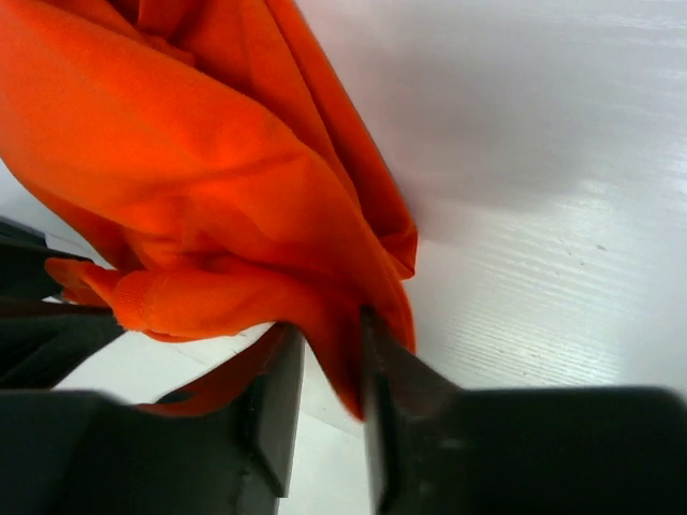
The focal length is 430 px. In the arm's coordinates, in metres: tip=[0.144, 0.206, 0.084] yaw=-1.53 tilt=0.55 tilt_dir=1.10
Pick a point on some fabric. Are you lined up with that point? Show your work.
Fabric: pixel (189, 131)
Where the gripper would land: (330, 315)
Offset right in the picture ≈ -0.049 m
Offset up in the picture ≈ 0.058 m
Picture right, in the arm's axes = (cos(yaw), sin(yaw)) = (cos(-1.53), sin(-1.53)) = (0.041, -0.999)
Picture up, in the arm's axes = (-sin(yaw), cos(yaw)) = (0.999, 0.041)
Move = offset right · picture right + offset up · picture up = -0.049 · (0.041, -0.999) + 0.058 · (0.999, 0.041) = (0.056, 0.051) m
Goal = tip + move = (0.144, 0.206) + (0.056, 0.051) = (0.200, 0.257) m
Length of the move = √(0.056² + 0.051²) = 0.076 m
Lined up (within 0.02 m)? 0.076 ≥ 0.02, so no
